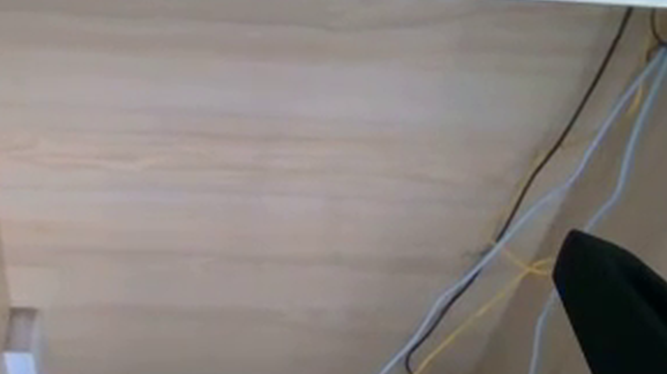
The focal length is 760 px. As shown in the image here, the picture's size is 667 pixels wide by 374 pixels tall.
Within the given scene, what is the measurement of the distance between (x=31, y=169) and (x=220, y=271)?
289 mm

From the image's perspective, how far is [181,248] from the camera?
995 mm

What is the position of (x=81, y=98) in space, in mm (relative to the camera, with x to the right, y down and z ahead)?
(-274, -96, 834)

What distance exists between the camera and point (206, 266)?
3.363ft

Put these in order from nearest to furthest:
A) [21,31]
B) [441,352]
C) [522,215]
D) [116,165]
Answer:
[21,31] < [116,165] < [522,215] < [441,352]

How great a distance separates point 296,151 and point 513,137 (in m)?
0.260

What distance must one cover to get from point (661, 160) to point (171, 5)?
1.766ft

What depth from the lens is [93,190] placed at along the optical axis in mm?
912

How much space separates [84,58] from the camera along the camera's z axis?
0.808 metres

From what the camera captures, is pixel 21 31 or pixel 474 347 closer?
pixel 21 31

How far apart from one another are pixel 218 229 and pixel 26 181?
0.246 metres

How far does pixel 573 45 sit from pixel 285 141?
12.92 inches

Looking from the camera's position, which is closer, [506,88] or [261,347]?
[506,88]

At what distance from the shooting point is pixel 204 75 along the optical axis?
0.851 meters

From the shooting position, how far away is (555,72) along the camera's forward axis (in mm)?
938

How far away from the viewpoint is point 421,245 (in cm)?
107.2

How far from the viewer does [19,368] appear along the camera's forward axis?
95.7 centimetres

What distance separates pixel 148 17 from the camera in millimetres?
797

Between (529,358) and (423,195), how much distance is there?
0.943 ft

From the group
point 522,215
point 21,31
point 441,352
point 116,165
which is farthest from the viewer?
point 441,352

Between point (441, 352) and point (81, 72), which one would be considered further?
point (441, 352)

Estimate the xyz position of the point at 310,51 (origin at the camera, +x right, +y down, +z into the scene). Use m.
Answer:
(-0.028, -0.141, 0.863)

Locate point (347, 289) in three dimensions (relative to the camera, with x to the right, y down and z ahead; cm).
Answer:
(1.7, 14.7, 110.1)
